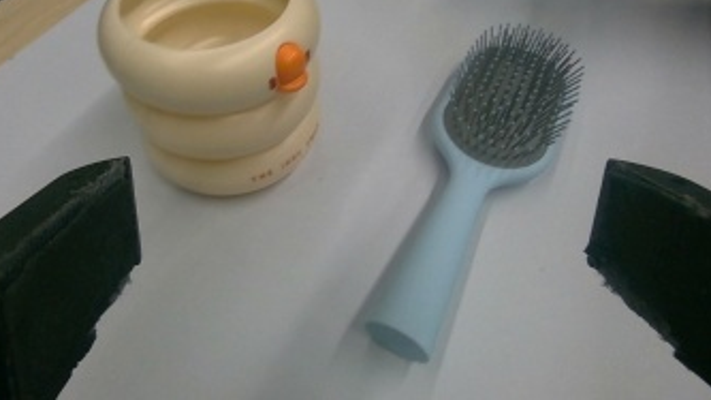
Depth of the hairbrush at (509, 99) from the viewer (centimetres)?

27.0

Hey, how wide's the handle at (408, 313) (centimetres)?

3.0

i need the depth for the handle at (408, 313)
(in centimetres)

19.5

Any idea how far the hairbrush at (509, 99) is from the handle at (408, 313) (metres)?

0.143

